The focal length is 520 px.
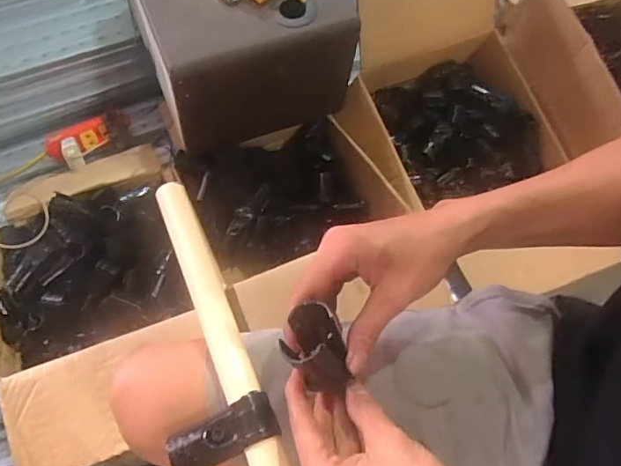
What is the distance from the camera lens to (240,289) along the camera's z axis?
0.669m

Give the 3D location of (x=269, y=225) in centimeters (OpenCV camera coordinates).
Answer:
(-6.8, -1.2, 82.1)

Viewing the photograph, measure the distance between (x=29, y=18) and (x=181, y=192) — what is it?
71.9 cm

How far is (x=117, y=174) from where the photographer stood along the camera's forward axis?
33.74 inches

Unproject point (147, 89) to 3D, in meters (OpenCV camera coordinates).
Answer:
(-0.342, -0.300, 1.048)

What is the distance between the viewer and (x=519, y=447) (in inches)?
16.20

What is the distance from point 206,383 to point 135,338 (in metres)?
0.251

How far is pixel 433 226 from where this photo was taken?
0.379m

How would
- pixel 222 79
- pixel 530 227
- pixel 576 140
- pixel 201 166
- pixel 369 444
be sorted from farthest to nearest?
pixel 576 140
pixel 201 166
pixel 222 79
pixel 530 227
pixel 369 444

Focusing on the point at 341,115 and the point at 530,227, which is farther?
the point at 341,115

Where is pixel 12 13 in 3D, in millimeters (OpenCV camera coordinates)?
(-570, -420, 930)

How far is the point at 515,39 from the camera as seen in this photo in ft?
3.086

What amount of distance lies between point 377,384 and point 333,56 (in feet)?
1.640

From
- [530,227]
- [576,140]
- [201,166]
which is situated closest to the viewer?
[530,227]

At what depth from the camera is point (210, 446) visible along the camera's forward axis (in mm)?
378

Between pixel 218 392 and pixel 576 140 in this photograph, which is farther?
pixel 576 140

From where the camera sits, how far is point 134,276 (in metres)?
0.779

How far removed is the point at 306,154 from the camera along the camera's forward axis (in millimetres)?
902

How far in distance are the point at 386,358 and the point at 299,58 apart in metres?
0.457

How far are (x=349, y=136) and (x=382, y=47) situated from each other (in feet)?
0.539

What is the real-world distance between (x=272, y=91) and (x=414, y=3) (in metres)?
0.290

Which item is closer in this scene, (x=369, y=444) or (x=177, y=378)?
(x=369, y=444)

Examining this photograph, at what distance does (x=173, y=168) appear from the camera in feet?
2.848
